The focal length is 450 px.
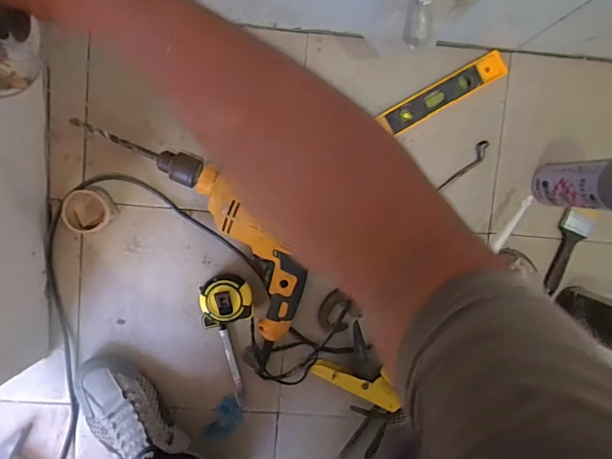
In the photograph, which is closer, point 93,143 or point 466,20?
point 466,20

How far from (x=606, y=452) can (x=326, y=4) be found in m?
0.532

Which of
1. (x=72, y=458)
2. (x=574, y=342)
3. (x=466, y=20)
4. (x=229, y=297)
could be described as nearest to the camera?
(x=574, y=342)

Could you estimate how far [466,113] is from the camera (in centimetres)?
64.4

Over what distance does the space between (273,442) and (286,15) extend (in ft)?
2.030

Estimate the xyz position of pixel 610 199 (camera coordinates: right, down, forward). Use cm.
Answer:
(36.6, -3.7, 52.0)

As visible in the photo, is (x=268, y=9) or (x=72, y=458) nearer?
(x=268, y=9)

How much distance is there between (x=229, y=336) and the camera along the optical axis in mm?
669

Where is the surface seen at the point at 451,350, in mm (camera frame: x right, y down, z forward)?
(67, 55, 201)

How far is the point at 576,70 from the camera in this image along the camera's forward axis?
0.654 meters

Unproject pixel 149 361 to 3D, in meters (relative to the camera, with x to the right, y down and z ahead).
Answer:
(-0.226, 0.193, 0.666)

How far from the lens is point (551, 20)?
525mm

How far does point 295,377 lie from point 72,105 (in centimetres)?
49.7

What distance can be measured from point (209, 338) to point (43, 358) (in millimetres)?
236

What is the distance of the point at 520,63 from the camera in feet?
2.121

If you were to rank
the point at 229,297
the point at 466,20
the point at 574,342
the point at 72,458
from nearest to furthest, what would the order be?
the point at 574,342
the point at 466,20
the point at 229,297
the point at 72,458

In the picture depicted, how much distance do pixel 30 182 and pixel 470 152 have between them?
1.998ft

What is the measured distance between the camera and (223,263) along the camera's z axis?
656 mm

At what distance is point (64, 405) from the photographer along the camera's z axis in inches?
26.73

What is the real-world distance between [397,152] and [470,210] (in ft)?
1.556

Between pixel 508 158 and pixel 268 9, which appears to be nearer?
pixel 268 9

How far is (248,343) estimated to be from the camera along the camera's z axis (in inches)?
26.06

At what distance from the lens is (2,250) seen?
566 millimetres
